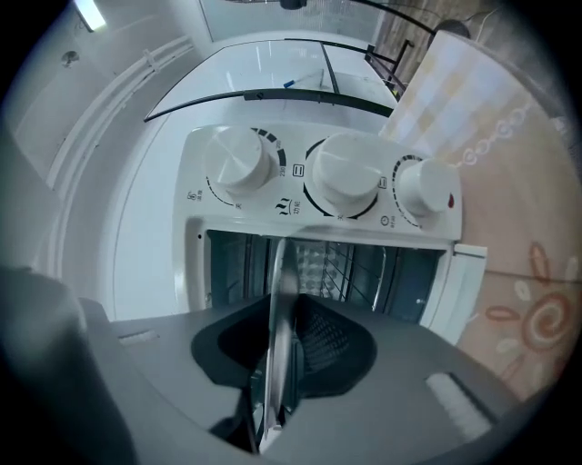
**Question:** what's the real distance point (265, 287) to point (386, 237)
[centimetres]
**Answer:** 27.1 centimetres

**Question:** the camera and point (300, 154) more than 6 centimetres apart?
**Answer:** yes

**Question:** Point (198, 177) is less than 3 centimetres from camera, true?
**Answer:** no

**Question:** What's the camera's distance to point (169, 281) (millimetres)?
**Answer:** 512 millimetres

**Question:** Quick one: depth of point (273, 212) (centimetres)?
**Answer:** 7.8 centimetres

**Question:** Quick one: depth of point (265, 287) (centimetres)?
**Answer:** 28.9 centimetres

